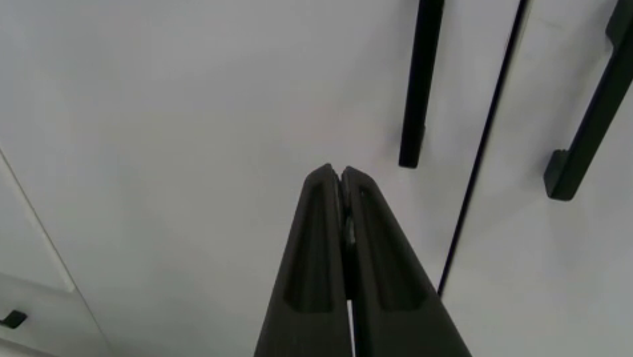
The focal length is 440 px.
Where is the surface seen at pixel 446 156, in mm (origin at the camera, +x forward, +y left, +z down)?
(265, -78, -13)

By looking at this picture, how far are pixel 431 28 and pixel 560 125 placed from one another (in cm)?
9.6

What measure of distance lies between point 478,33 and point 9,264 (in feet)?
1.80

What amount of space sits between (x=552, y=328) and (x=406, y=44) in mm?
253

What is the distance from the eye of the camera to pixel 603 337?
1.066 feet

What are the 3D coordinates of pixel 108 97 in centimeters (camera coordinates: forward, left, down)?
(30.1, 14.6, -5.6)

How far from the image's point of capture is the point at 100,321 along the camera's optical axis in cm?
53.4

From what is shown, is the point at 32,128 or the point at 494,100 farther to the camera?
the point at 32,128

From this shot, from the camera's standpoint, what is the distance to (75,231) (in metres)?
0.42

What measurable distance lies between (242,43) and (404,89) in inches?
3.81

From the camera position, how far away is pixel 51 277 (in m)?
0.49

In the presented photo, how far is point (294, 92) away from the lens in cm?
26.5

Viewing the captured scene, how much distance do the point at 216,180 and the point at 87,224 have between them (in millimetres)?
166

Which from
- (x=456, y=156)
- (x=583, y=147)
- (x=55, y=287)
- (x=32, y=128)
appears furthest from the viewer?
(x=55, y=287)

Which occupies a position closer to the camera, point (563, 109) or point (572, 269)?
point (563, 109)

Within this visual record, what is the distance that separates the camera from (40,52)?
290 millimetres

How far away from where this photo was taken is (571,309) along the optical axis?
316mm

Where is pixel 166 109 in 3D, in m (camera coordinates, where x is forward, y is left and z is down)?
(0.296, 0.103, -0.047)

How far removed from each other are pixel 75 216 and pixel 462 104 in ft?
1.17

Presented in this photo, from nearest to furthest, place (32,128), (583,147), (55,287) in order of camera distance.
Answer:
1. (583,147)
2. (32,128)
3. (55,287)

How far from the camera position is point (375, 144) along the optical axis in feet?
0.90

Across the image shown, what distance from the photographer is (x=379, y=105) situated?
25.8 centimetres

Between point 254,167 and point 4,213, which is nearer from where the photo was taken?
point 254,167
